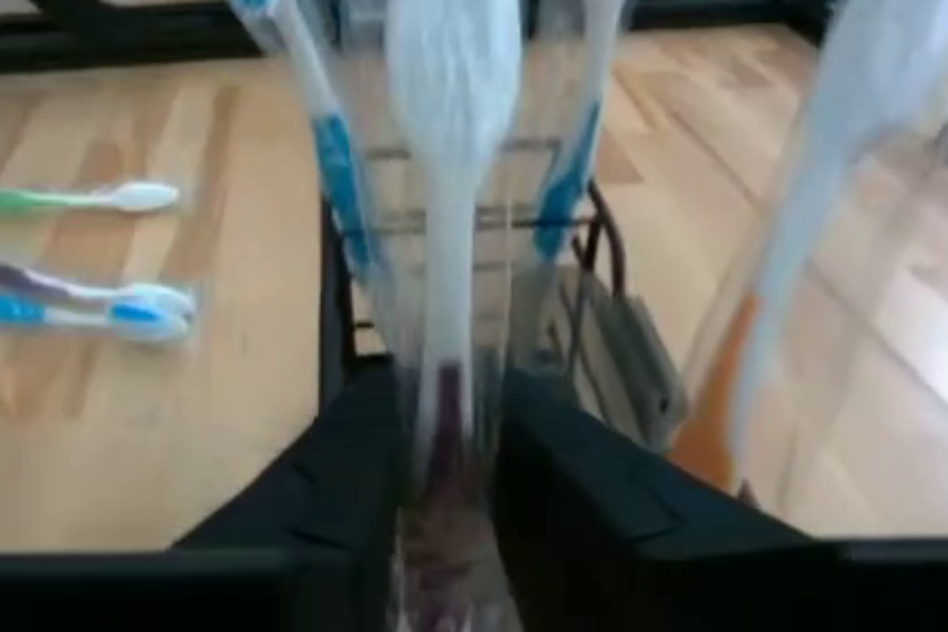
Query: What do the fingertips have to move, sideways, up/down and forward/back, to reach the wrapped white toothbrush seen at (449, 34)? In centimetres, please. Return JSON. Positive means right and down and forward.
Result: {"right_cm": -0.2, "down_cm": -5.2, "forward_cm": -0.3}
